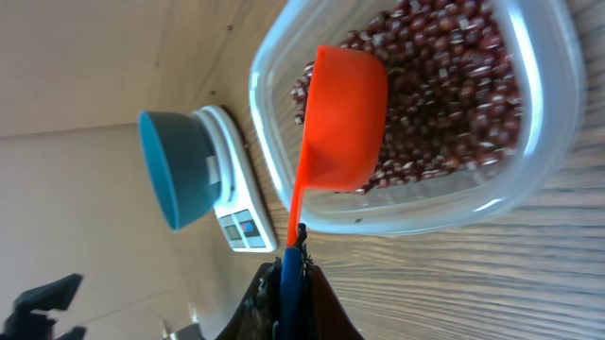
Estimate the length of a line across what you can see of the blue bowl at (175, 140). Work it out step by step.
True size ≈ 13.7 cm
Edges: (164, 112), (200, 216)
Apparent size = √((200 - 164)² + (216 - 112)²) = 110 px
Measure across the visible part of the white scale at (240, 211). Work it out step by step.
True size ≈ 21.2 cm
Edges: (206, 106), (254, 251)
Apparent size = √((254 - 206)² + (251 - 106)²) = 153 px
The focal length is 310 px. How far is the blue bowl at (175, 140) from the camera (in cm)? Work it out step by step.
Distance from the camera = focal length × true size / apparent size = 310 × 13.7 / 110 = 38.6 cm
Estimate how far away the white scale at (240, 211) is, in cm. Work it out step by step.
Distance from the camera = focal length × true size / apparent size = 310 × 21.2 / 153 = 43.0 cm
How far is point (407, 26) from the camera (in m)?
0.149
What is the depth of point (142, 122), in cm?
43.1
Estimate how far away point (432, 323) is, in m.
0.217
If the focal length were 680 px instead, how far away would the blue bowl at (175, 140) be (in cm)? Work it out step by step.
Distance from the camera = focal length × true size / apparent size = 680 × 13.7 / 110 = 84.7 cm
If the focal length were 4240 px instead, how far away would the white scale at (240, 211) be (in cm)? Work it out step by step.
Distance from the camera = focal length × true size / apparent size = 4240 × 21.2 / 153 = 587.5 cm
